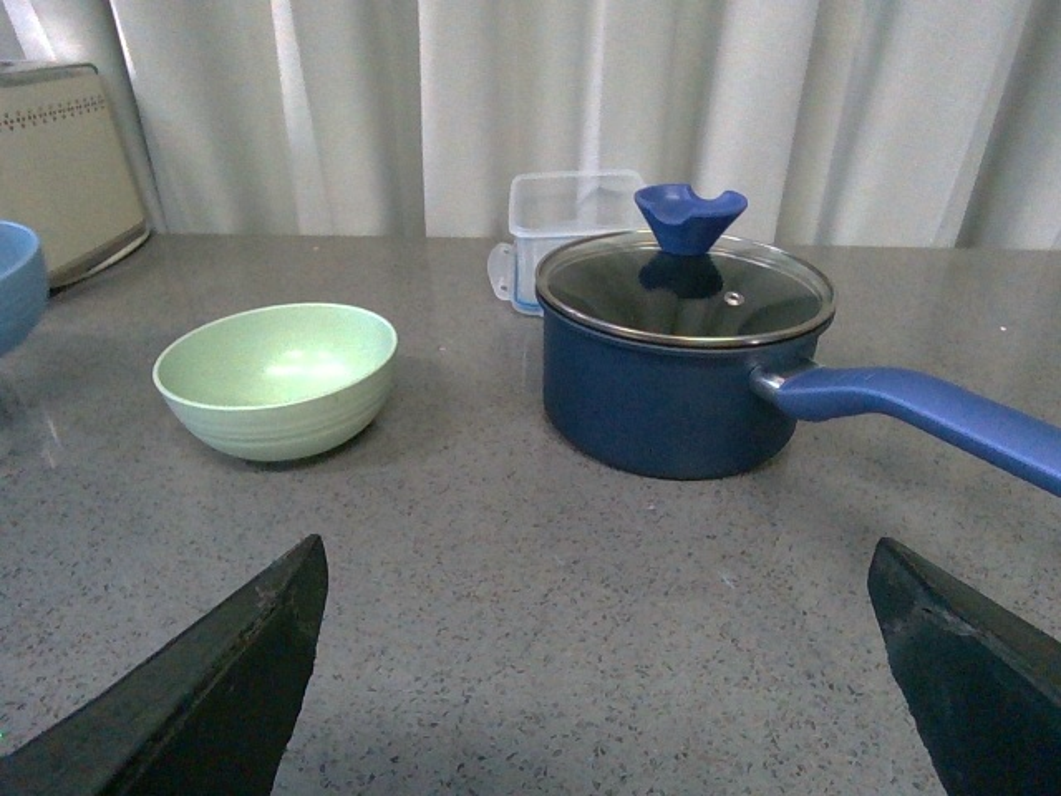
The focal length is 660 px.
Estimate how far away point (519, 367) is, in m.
0.483
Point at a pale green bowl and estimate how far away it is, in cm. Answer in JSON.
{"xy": [277, 378], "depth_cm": 43.1}
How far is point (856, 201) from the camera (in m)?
0.724
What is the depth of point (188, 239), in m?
0.763
